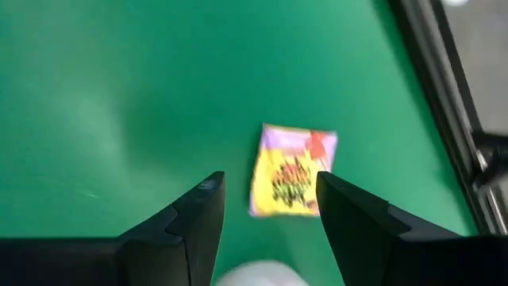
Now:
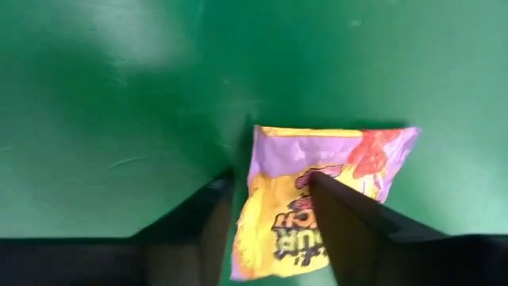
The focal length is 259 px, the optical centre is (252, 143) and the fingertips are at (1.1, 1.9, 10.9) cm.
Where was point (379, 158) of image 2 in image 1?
[320, 148]
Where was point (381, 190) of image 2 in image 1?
[326, 168]
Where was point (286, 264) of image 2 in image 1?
[280, 203]
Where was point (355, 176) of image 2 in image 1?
[312, 158]
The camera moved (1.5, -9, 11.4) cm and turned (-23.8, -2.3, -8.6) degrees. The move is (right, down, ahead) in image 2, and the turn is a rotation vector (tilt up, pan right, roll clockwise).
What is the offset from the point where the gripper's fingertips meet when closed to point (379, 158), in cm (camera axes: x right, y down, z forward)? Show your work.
In image 1: (320, 148)
Lens distortion: small
Corrected for the turn = (320, 148) rotated by (23.8, 2.3, 8.6) degrees = (344, 47)
Shift in y = 47 - 158 = -111 px
Pixels from centre = 47 - 143 = -96 px
Depth = (focal length * move down - pixels from centre * move ahead) / shift = (259 * (-9) - (-96) * 11.4) / (-111) = (-2331 - (-1094.4)) / (-111) = -1236.6 / (-111) = 11.1 cm
Right of the camera = (x - centre x) * depth / focal length = (379 - 252) * 11.1 / 259 = 5.4 cm
Down from the camera = (y - centre y) * depth / focal length = (158 - 143) * 11.1 / 259 = 0.6 cm
From the fingertips = (right, down, depth) - fingertips = (5.4, 0.6, 11.1) - (1.1, 1.9, 10.9) = (4.3, -1.3, 0.2) cm
Between the fingers? maybe
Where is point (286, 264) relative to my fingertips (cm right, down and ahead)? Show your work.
In image 1: (280, 203)
Lens distortion: small
Corrected for the turn = (280, 203) rotated by (23.8, 2.3, 8.6) degrees = (289, 99)
Shift in y = 99 - 264 = -165 px
Pixels from centre = 99 - 143 = -44 px
Depth = (focal length * move down - pixels from centre * move ahead) / shift = (259 * (-9) - (-44) * 11.4) / (-165) = (-2331 - (-501.6)) / (-165) = -1829.4 / (-165) = 11.1 cm
Right of the camera = (x - centre x) * depth / focal length = (286 - 252) * 11.1 / 259 = 1.5 cm
Down from the camera = (y - centre y) * depth / focal length = (264 - 143) * 11.1 / 259 = 5.2 cm
From the fingertips = (right, down, depth) - fingertips = (1.5, 5.2, 11.1) - (1.1, 1.9, 10.9) = (0.4, 3.3, 0.2) cm
Between the fingers? no
